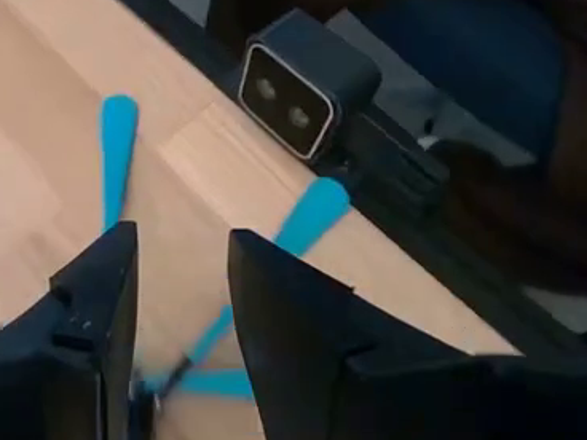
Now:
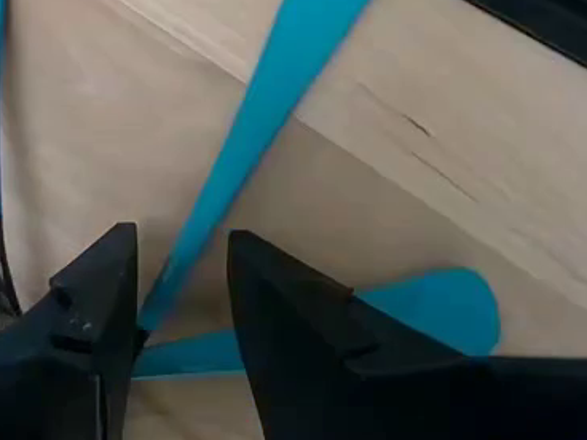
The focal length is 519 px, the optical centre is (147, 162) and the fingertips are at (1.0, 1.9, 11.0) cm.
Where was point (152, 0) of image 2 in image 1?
[205, 187]
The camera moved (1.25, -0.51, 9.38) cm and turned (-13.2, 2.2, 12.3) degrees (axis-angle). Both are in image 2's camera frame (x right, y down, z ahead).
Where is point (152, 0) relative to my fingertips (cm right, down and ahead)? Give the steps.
Same point in image 1: (205, 187)
Lens distortion: small
With the camera's turn undone = (205, 187) rotated by (13.2, -2.2, -12.3) degrees = (177, 56)
Parallax in y = 56 - 0 = 56 px
Pixels from centre = 56 - 162 = -106 px
Depth = (focal length * move down - pixels from centre * move ahead) / parallax = (519 * (-0.51) - (-106) * 9.38) / 56 = (-264.69 - (-994.28)) / 56 = 729.59 / 56 = 13.0 cm
Right of the camera = (x - centre x) * depth / focal length = (152 - 147) * 13.0 / 519 = 0.1 cm
Down from the camera = (y - centre y) * depth / focal length = (0 - 162) * 13.0 / 519 = -4.1 cm
Offset = (right, down, depth) - fingertips = (0.1, -4.1, 13.0) - (1.0, 1.9, 11.0) = (-0.9, -6.0, 2.0) cm
Between the fingers? no
